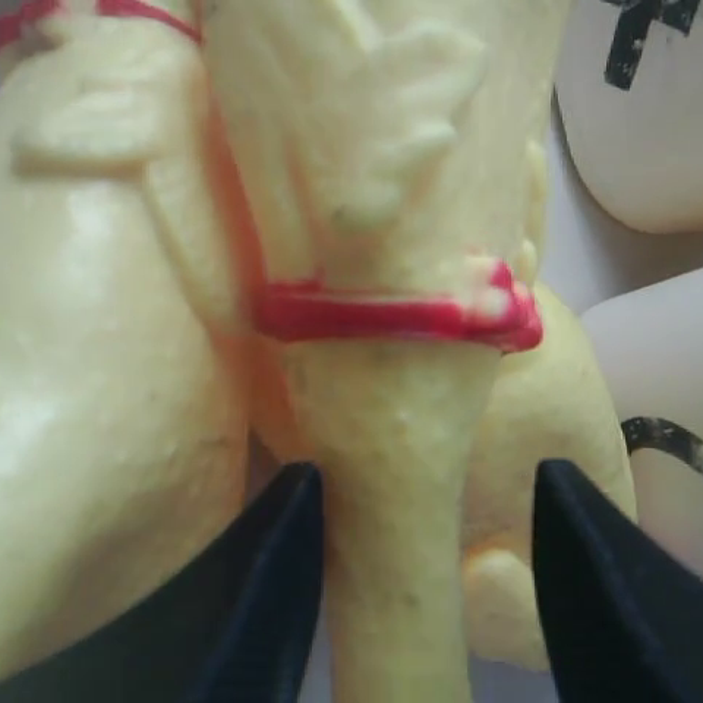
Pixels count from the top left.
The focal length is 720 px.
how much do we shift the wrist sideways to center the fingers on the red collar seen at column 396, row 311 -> Approximately 0.006 m to the left.
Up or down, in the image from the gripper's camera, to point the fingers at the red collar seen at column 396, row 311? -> Go up to aim at the red collar seen at column 396, row 311.
